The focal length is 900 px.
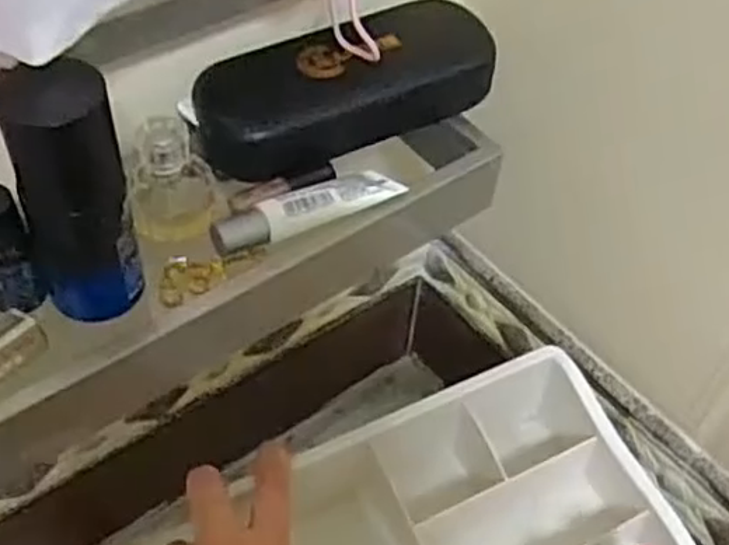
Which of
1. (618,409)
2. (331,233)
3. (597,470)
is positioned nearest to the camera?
(331,233)

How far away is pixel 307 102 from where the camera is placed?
453 millimetres

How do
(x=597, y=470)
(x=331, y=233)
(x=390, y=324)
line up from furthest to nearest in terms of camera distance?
(x=390, y=324), (x=597, y=470), (x=331, y=233)

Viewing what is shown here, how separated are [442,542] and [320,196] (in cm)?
24.1

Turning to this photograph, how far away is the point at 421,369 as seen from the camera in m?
0.86

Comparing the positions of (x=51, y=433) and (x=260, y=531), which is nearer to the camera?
(x=260, y=531)

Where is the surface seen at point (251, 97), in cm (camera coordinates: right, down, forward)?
(-5.7, -8.8, 45.4)

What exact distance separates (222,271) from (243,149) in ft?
0.22

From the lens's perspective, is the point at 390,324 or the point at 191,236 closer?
the point at 191,236

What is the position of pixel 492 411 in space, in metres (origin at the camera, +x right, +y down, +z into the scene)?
(0.086, 0.093, 0.604)

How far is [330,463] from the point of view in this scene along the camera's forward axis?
49.9 cm

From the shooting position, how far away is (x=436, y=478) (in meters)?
0.57

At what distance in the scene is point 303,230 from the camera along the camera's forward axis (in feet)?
1.40

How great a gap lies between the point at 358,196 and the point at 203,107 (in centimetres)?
9.2

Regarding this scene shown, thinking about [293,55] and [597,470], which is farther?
[597,470]

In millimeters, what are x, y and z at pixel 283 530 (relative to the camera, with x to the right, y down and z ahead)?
(-41, 132, 457)

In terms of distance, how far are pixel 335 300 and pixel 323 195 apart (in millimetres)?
283

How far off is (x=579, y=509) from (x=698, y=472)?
3.98 inches

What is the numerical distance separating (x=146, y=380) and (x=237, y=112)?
0.856ft

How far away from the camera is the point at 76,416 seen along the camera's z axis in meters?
0.61

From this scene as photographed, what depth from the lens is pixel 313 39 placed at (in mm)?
464

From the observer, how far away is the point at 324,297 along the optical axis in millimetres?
700

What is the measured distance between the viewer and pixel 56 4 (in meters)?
0.32
